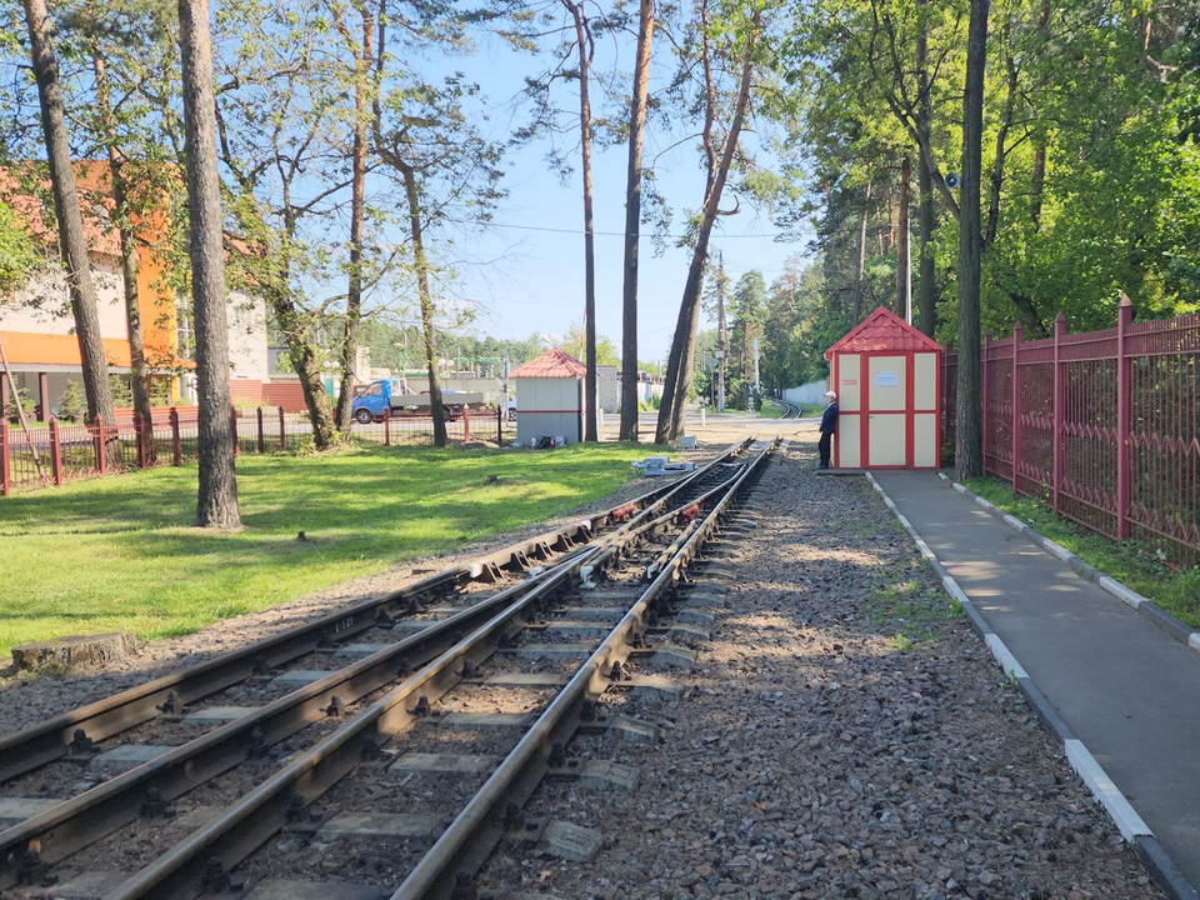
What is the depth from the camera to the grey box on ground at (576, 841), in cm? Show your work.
Opposite edges: (543, 832), (599, 850)
Real size across the line of sight ≈ 26.1 cm
Size in the image = sqrt((599 - 543)^2 + (850 - 832)^2) = 59 px
Focal length ≈ 930 px
Distance from the camera = focal length * real size / size in the image = 930 * 26.1 / 59 = 411.4 cm
